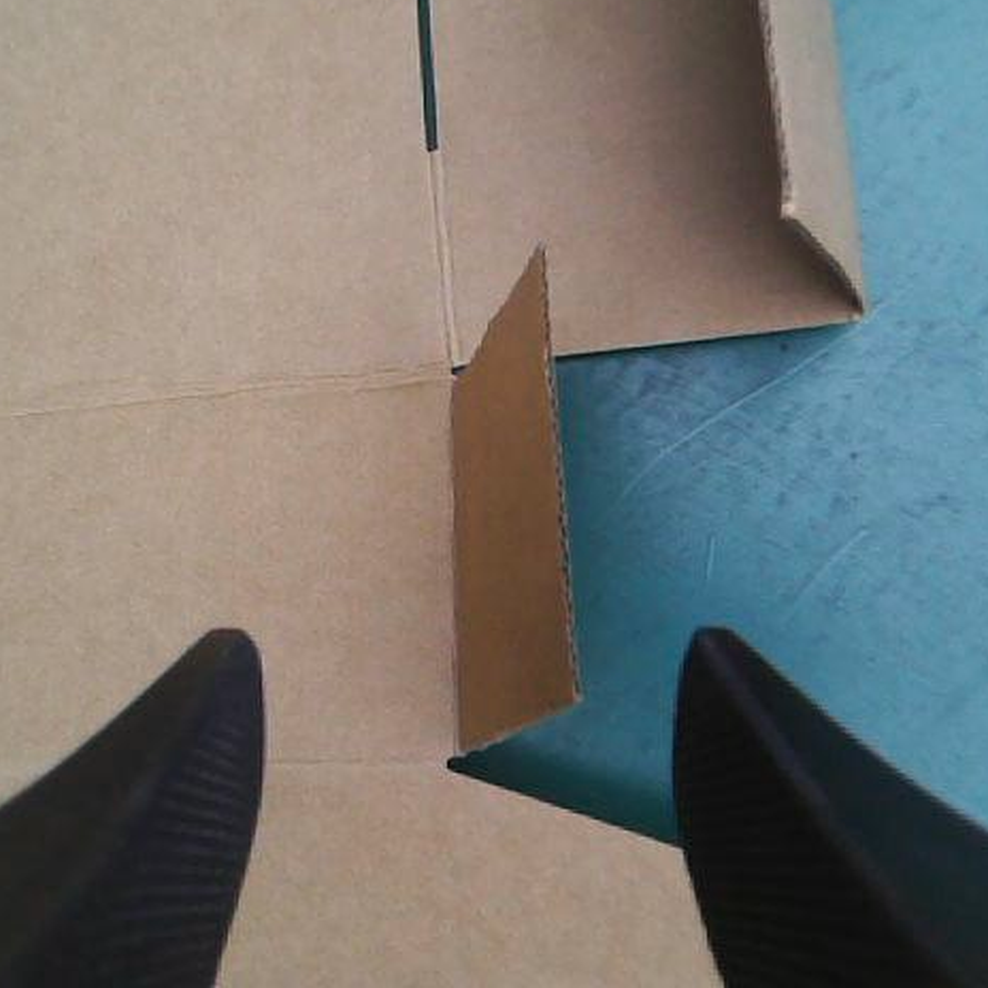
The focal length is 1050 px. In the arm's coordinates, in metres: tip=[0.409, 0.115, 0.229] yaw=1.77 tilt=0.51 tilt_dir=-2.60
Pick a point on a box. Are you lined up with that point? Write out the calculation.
Box: at (139, 280)
Spot straight below the gripper: (529, 647)
Error right in the image ≈ -0.121 m
Error up in the image ≈ 0.093 m
Image right, in the arm's axes = (cos(yaw), sin(yaw)) = (cos(1.77), sin(1.77)) = (-0.198, 0.980)
Image up, in the arm's axes = (-sin(yaw), cos(yaw)) = (-0.980, -0.198)
Move = error right × image right + error up × image up = -0.121 × (-0.198, 0.980) + 0.093 × (-0.980, -0.198) = (-0.067, -0.137) m
Goal = tip + move = (0.409, 0.115) + (-0.067, -0.137) = (0.342, -0.022) m
Length of the move = √((-0.067)² + (-0.137)²) = 0.153 m
Lined up (within 0.02 m)? 0.153 ≥ 0.02, so no
